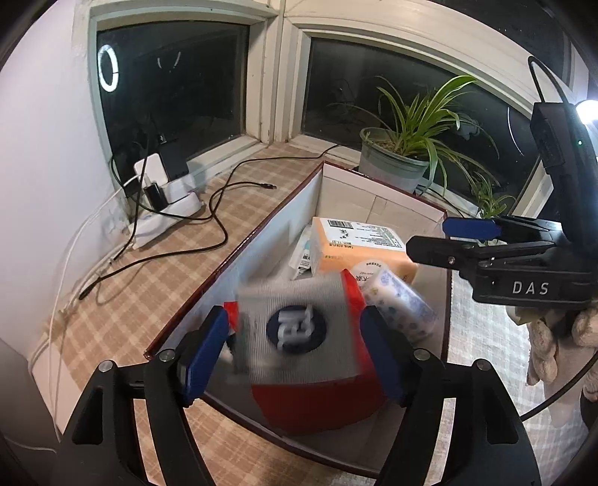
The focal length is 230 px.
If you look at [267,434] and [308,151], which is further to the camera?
[308,151]

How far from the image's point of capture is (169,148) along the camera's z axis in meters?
0.31

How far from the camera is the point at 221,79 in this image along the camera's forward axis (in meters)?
0.39

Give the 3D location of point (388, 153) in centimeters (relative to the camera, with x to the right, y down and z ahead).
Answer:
(15.3, -15.8, 33.5)

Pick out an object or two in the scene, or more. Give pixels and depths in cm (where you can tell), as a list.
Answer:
- small floral tissue packet (404, 307): 16.3 cm
- potted spider plant (396, 157): 33.4 cm
- orange tissue pack (355, 247): 20.8 cm
- dark-red-edged open box (262, 228): 21.5 cm
- round badge (299, 337)

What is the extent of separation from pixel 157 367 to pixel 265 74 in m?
0.58

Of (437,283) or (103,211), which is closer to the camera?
(437,283)

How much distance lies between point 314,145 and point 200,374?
0.60m

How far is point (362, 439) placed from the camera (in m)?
0.16

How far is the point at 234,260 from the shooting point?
7.45 inches

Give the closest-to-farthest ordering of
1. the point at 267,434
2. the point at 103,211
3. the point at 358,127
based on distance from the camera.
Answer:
the point at 267,434 → the point at 103,211 → the point at 358,127

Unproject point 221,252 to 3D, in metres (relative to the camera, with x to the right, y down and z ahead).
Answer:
(-0.102, 0.005, 0.307)

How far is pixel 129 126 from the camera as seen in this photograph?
10.67 inches

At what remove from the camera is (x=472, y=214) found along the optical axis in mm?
440

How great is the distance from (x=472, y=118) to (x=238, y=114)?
563mm

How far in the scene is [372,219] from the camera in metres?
0.32

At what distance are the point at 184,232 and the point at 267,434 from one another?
0.31 m

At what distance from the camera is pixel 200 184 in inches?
16.44
